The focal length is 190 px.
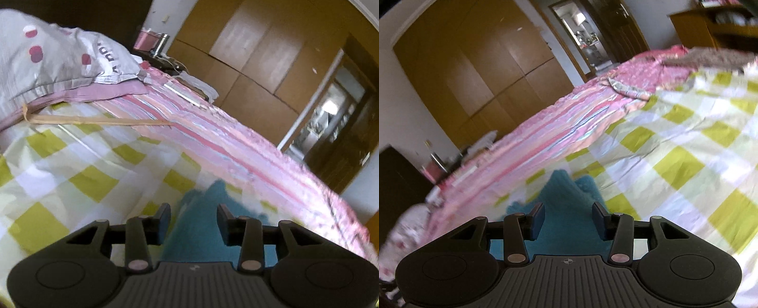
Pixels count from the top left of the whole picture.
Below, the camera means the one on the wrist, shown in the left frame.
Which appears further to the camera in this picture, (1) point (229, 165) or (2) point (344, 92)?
(2) point (344, 92)

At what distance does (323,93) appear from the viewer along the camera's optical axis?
220.8 cm

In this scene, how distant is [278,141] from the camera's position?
2.147 metres

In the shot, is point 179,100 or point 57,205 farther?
point 179,100

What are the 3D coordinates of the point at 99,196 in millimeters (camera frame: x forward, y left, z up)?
(226, 117, -54)

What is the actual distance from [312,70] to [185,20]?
1.545 metres

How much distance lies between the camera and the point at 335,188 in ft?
6.799

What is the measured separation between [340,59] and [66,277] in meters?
3.180

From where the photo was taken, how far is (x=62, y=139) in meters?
0.272

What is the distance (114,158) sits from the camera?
0.305 metres

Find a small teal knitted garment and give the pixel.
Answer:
(205, 229)

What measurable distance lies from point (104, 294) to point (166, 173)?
304 millimetres

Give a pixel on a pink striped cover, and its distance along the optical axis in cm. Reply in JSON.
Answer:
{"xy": [218, 139], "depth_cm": 66.8}

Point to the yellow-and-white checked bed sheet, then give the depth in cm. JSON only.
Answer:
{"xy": [76, 170], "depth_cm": 24.0}

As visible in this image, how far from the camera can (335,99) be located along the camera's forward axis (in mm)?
3349

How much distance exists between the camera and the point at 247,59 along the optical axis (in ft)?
6.082

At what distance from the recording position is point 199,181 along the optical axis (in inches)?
14.90

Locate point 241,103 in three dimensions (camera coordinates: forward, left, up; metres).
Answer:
(2.065, -0.578, 0.577)

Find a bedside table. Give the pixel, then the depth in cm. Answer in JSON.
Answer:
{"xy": [159, 62], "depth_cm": 116.3}

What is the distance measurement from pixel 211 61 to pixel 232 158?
1.720m

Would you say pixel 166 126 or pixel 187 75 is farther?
pixel 187 75
